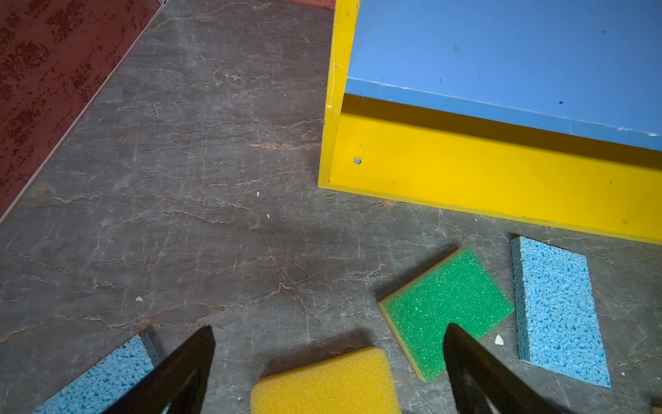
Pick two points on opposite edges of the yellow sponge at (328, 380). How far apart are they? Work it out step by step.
Real span ~ 10.7 cm
Endpoints: (260, 380), (393, 380)
Span in the image = 393 - 260 = 133 px
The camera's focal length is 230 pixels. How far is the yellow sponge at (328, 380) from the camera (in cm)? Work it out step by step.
Depth = focal length * real span / span in the image = 230 * 10.7 / 133 = 18.5 cm
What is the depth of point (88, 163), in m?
0.266
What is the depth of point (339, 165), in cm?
28.2
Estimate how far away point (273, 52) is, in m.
0.368
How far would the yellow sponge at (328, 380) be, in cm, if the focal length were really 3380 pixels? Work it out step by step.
Depth = focal length * real span / span in the image = 3380 * 10.7 / 133 = 271.9 cm
